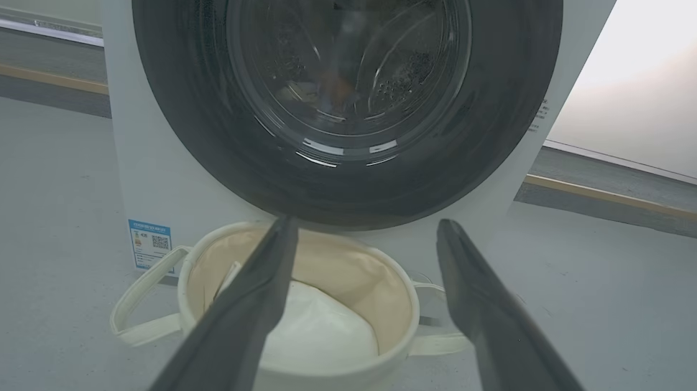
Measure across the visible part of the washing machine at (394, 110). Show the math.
Real span: about 60.5 cm
Edges: (111, 110), (558, 110)
Span in the image = 558 - 111 = 447 px
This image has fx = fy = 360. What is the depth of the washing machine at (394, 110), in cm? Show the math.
Depth = focal length * real span / span in the image = 360 * 60.5 / 447 = 48.7 cm
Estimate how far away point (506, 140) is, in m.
0.458
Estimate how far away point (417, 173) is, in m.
0.500
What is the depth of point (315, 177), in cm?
50.6
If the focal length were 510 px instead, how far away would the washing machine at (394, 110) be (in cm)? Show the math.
Depth = focal length * real span / span in the image = 510 * 60.5 / 447 = 69.0 cm
